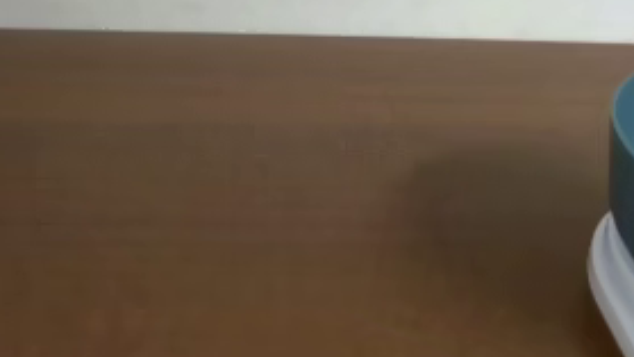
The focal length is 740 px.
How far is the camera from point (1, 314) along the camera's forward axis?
13.41 inches

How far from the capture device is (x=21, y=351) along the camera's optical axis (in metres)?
0.323

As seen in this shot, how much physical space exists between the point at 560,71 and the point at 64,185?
1.254 feet

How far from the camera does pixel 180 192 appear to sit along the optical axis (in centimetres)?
42.4

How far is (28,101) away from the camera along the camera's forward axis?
1.644 ft

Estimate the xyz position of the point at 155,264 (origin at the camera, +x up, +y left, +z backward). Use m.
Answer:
(-0.042, 0.080, -0.372)

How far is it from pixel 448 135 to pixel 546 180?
7.2cm

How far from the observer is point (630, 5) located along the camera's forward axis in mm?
625

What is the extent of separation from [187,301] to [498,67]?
339mm

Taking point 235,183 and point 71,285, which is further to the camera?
point 235,183

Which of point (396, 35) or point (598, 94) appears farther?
point (396, 35)

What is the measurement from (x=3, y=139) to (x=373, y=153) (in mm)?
230

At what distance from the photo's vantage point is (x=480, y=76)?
565mm

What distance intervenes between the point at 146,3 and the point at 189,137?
19.2 cm

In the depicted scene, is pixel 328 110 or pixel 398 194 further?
pixel 328 110

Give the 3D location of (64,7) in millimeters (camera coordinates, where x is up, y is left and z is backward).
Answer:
(142, 209, -611)

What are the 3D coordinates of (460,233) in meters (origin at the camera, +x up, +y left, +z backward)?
(-0.029, -0.078, -0.401)

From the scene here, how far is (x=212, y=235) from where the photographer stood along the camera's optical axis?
39.4 cm

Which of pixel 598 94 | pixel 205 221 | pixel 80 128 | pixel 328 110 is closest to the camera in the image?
pixel 205 221

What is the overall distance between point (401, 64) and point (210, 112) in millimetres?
163

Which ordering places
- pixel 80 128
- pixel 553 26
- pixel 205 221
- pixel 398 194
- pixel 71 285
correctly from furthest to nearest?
1. pixel 553 26
2. pixel 80 128
3. pixel 398 194
4. pixel 205 221
5. pixel 71 285

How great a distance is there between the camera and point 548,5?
0.623 meters

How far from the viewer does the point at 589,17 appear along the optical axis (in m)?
0.631
